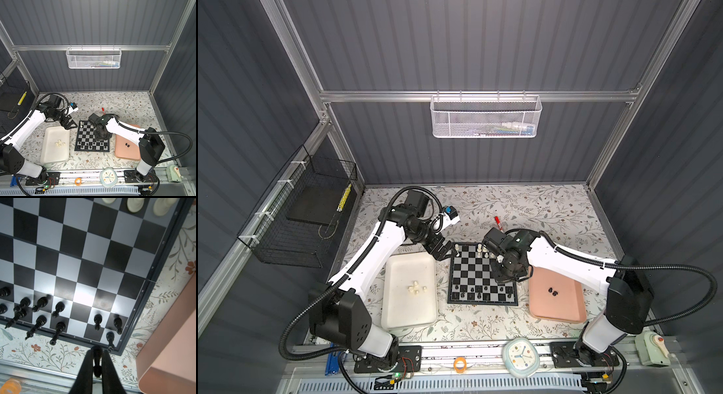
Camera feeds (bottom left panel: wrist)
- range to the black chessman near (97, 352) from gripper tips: 0.3 cm
